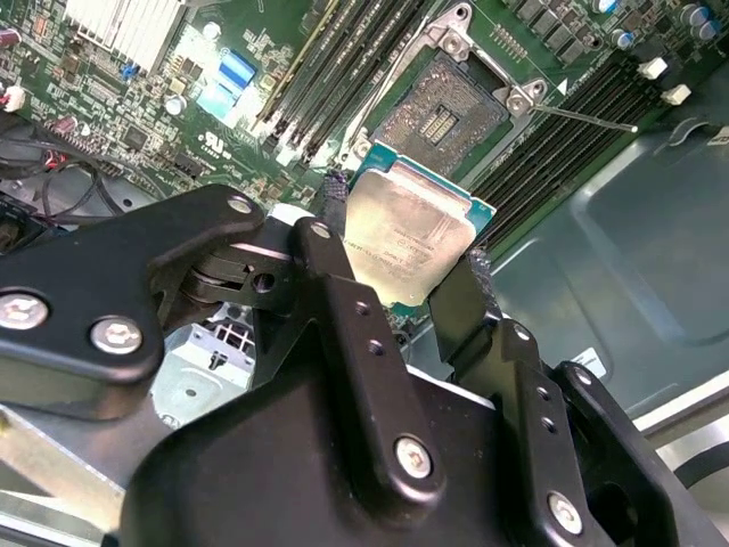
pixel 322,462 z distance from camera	0.06m
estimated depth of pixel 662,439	0.16m
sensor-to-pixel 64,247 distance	0.07m
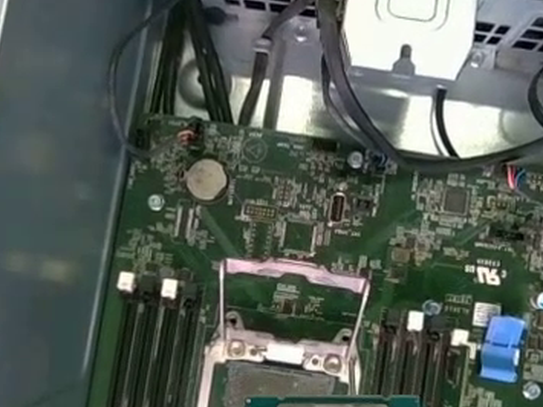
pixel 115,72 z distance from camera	0.27m
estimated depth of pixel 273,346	0.28m
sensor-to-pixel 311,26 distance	0.32m
